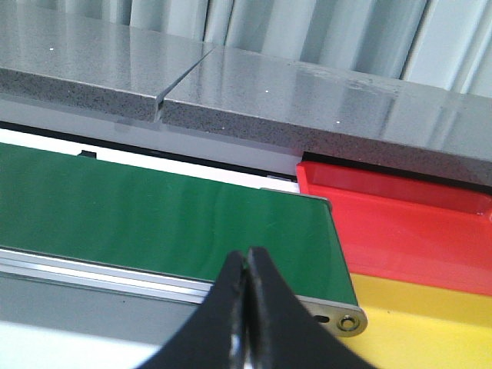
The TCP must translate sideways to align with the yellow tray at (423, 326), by sixteen centimetres to the right.
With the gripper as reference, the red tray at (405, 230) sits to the right.
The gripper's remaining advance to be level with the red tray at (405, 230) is thirty-four centimetres.
